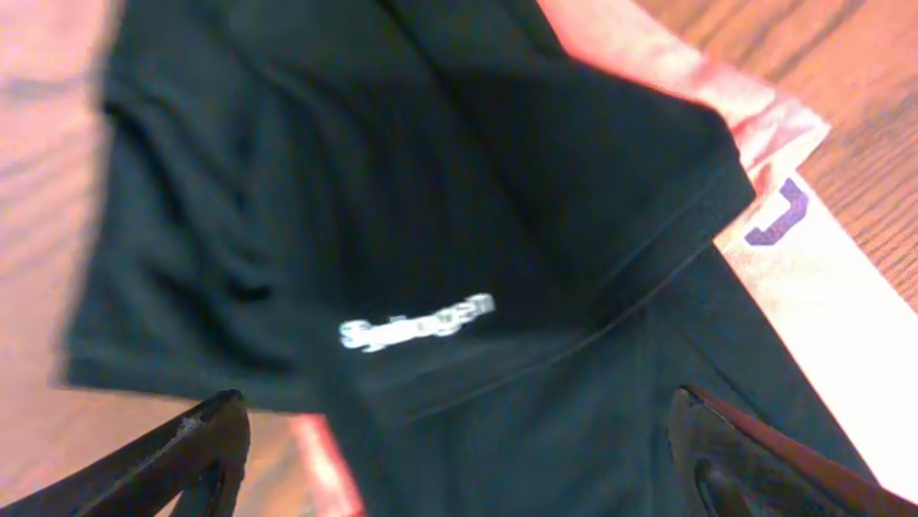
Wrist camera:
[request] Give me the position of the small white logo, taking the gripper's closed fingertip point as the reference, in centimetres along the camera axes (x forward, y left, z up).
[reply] (8.2, 3.3, 0.4)
